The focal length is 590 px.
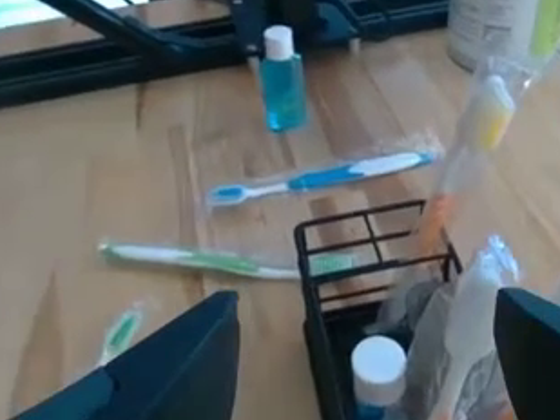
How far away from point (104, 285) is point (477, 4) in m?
0.40

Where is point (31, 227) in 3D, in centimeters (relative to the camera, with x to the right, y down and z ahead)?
(-19.4, 1.3, 47.4)

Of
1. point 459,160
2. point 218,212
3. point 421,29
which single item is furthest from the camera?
point 421,29

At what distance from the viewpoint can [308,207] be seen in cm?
45.5

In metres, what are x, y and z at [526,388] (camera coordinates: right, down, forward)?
(0.039, 0.028, 0.090)

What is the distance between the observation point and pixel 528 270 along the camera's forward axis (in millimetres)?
388

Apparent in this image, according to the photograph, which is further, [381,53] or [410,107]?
[381,53]

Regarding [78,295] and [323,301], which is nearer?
[323,301]

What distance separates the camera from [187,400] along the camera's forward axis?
7.6 centimetres

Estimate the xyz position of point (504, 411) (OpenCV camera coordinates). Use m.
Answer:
(0.081, 0.073, 0.206)

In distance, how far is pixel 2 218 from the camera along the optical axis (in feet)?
1.59

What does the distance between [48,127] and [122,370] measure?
543 mm

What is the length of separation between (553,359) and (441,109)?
0.47m

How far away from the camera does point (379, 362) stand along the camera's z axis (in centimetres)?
24.2

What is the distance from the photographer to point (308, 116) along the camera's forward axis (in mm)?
539

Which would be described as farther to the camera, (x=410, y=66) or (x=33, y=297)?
(x=410, y=66)

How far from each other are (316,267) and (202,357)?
0.33m

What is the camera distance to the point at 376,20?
0.62m

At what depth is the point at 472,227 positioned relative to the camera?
1.383 ft

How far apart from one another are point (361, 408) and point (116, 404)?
200 mm

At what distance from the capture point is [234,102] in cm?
56.8

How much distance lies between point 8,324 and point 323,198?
240 millimetres

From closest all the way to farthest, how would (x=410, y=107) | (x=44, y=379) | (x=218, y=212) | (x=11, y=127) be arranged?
(x=44, y=379)
(x=218, y=212)
(x=410, y=107)
(x=11, y=127)
